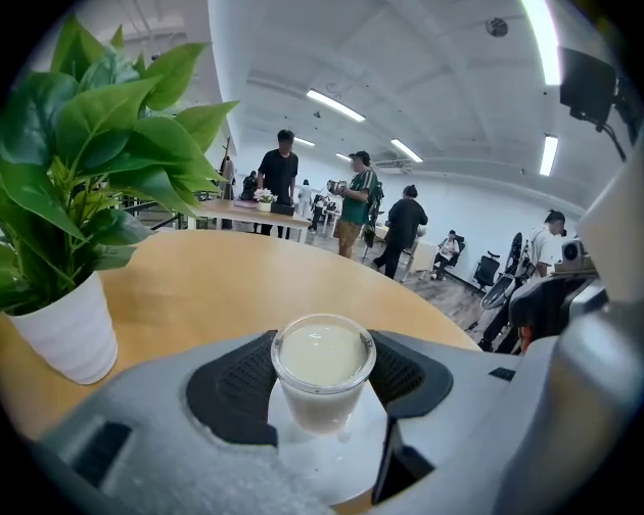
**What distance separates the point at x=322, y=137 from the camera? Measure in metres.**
4.58

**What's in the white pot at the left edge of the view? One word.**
Plant

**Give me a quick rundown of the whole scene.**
A clear cup of milky white liquid sits between the dark gripper pads in front, with a leafy green plant in a white pot to the left on a round light-wood table. Behind it, several people are standing or sitting around a bright room with desks, chairs and equipment.

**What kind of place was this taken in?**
It's a large indoor workspace with white walls and strip lights on the ceiling.

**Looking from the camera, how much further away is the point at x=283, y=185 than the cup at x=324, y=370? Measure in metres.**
1.81

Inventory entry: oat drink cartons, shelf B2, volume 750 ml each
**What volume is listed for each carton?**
750 ml

